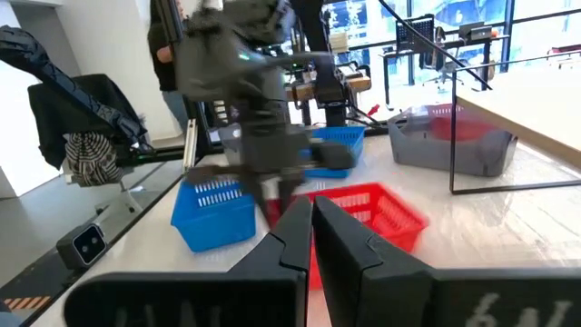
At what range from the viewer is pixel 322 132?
0.681 m

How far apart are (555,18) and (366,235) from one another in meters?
3.864

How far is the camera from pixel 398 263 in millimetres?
62

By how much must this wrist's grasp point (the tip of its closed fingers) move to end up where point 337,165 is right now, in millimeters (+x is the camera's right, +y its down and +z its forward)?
(42, -16, 221)

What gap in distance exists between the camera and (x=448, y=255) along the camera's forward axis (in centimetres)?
33.1

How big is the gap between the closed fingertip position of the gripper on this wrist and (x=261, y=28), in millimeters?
244

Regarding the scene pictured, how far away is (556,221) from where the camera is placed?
0.354 metres

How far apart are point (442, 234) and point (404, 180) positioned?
15.5 cm

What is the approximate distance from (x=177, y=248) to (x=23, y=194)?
356.0 centimetres

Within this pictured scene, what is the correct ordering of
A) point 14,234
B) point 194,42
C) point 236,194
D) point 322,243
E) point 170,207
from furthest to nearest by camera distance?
point 14,234, point 170,207, point 236,194, point 194,42, point 322,243

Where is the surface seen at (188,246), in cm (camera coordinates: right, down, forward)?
(-14.7, 12.0, 42.7)

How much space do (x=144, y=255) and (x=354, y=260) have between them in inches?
17.13

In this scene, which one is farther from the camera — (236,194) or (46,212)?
(46,212)

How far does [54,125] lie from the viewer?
1.762 m

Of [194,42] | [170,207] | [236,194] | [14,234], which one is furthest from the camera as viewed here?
[14,234]

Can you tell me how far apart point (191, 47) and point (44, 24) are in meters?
4.100

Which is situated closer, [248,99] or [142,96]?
[248,99]

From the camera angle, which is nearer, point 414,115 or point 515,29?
point 414,115

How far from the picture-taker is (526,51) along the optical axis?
2844mm

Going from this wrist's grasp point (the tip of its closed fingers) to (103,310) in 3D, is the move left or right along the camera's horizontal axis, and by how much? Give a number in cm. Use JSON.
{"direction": "left", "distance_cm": 3.3}

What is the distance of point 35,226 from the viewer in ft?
7.291

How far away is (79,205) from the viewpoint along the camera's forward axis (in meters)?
2.448

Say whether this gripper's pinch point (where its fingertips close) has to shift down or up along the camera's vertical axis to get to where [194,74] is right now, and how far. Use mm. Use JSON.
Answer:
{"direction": "up", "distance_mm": 93}

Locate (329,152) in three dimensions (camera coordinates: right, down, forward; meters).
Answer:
(0.044, -0.013, 0.327)

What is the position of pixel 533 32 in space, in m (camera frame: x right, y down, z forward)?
(2.318, -1.247, 2.781)

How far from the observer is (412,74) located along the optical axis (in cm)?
298.8

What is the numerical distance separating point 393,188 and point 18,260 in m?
2.356
